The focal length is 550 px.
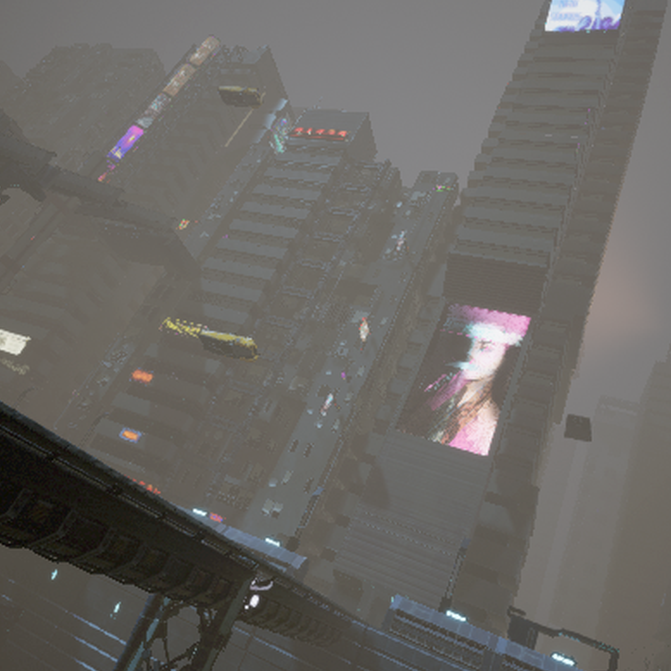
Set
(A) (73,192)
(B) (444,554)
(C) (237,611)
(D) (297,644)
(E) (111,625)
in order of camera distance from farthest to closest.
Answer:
1. (A) (73,192)
2. (B) (444,554)
3. (E) (111,625)
4. (D) (297,644)
5. (C) (237,611)

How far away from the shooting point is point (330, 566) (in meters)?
45.4

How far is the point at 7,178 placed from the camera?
1720 inches

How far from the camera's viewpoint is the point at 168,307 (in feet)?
211

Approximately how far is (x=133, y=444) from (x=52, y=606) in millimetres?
18695

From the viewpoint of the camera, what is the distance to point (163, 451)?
167 feet

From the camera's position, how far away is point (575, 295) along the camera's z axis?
53.7m

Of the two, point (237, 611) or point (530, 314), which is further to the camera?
point (530, 314)

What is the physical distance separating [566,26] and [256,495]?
6512 centimetres

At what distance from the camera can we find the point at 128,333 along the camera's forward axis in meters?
63.0

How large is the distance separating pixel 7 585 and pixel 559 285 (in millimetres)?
52196

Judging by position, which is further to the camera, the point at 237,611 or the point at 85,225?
the point at 85,225

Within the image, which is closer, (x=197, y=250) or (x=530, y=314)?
(x=530, y=314)

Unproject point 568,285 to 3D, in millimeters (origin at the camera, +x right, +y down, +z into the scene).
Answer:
(23592, -5011, 54596)

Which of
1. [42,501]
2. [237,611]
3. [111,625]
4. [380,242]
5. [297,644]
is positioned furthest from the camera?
[380,242]

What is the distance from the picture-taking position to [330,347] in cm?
5611

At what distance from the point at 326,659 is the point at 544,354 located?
34.3 meters

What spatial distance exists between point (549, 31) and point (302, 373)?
52.0 m

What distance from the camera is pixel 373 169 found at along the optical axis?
67.6 metres

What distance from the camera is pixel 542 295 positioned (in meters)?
50.8

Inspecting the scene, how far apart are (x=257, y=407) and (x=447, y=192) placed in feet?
110

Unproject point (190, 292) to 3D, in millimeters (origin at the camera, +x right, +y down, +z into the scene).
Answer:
(-16761, -4944, 66118)

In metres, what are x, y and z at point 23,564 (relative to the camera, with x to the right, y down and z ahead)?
(-20.61, 15.28, 37.34)
